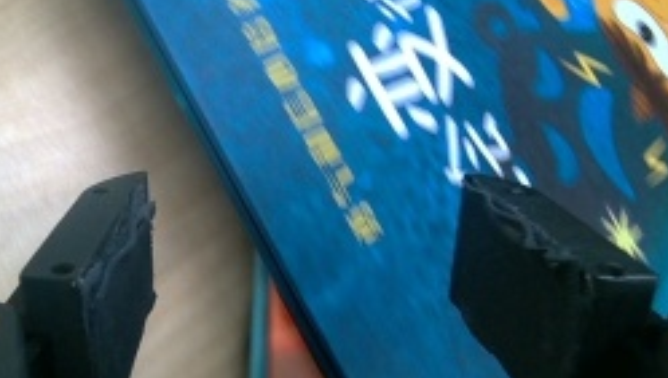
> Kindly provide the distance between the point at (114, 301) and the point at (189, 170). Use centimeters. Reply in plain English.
Around 6.8 cm, point to point.
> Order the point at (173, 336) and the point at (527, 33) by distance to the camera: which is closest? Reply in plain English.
Closer: the point at (173, 336)
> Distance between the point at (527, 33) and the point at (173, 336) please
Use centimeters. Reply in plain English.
I'd say 14.5 cm.
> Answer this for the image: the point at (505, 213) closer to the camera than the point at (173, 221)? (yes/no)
Yes
